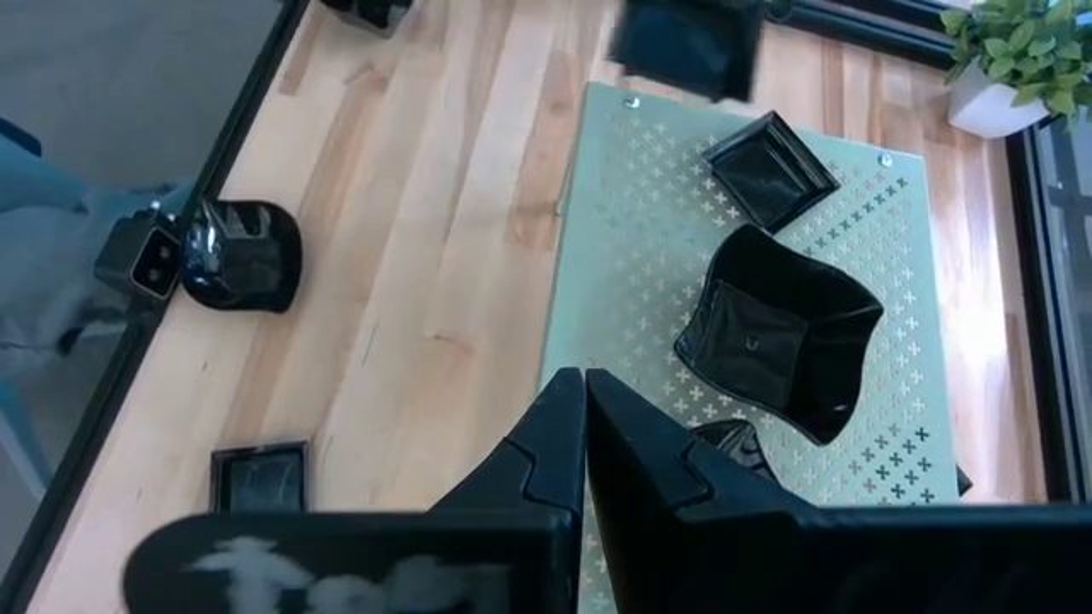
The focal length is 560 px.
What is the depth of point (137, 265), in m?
0.37
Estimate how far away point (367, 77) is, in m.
0.50
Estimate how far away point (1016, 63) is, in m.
0.48
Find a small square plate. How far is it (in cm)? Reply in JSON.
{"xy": [260, 474], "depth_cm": 37.4}
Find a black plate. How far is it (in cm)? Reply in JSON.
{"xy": [772, 173], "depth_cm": 32.7}
